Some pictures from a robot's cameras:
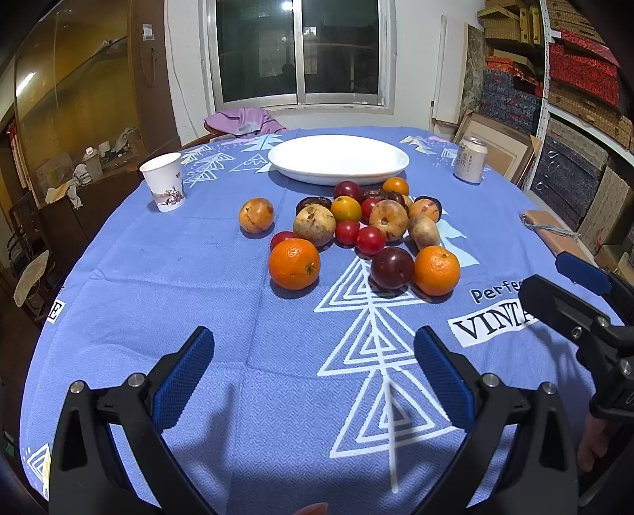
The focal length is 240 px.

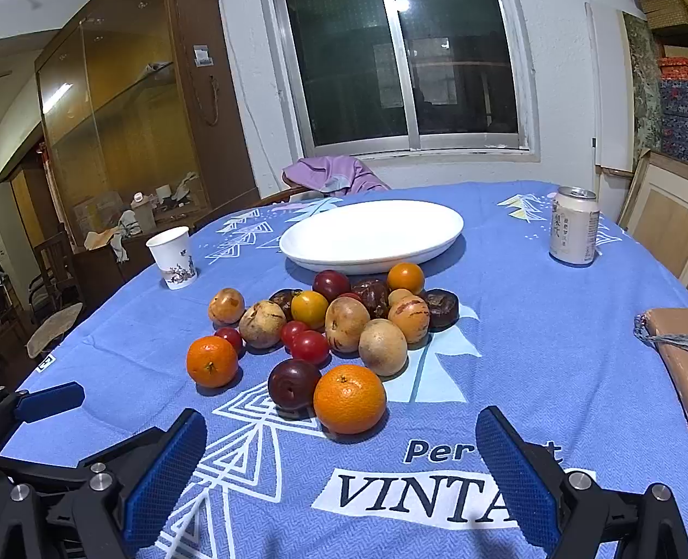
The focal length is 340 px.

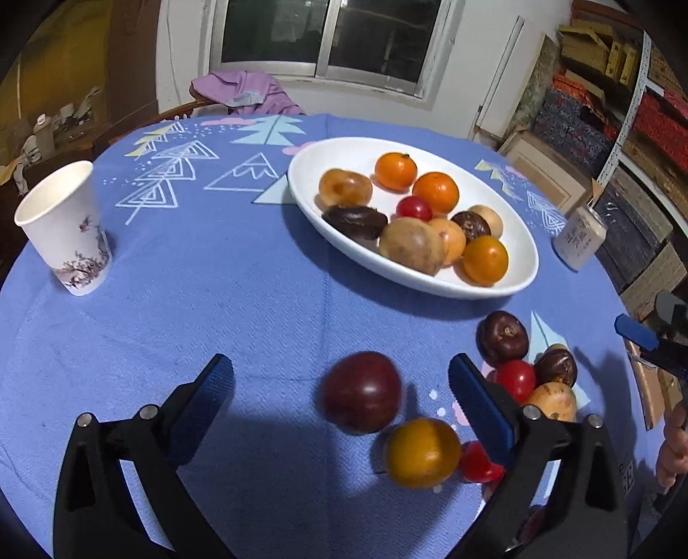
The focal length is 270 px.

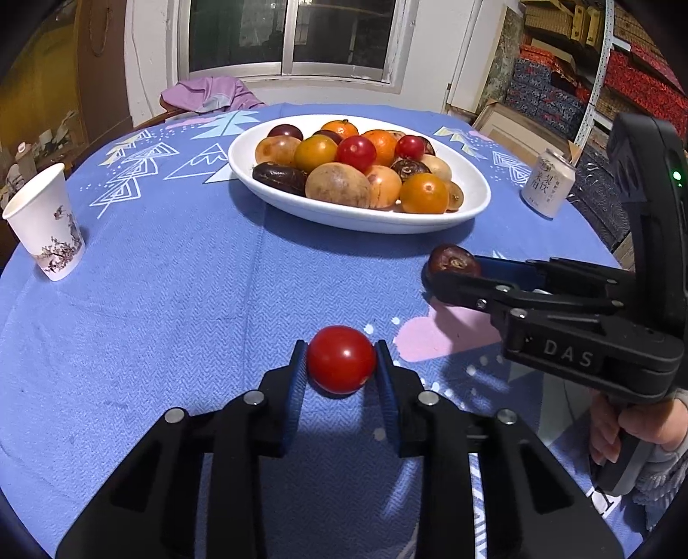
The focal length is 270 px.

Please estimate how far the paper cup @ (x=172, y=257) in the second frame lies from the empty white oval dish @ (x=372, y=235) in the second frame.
My estimate is 31.1 centimetres.
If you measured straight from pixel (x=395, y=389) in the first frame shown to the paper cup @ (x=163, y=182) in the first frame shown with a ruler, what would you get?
Roughly 39.7 centimetres.
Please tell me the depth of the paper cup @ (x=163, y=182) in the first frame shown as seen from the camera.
It's 31.3 centimetres away.
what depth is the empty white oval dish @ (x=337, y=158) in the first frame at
46.4 centimetres from the camera.
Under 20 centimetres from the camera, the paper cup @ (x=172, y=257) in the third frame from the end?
no
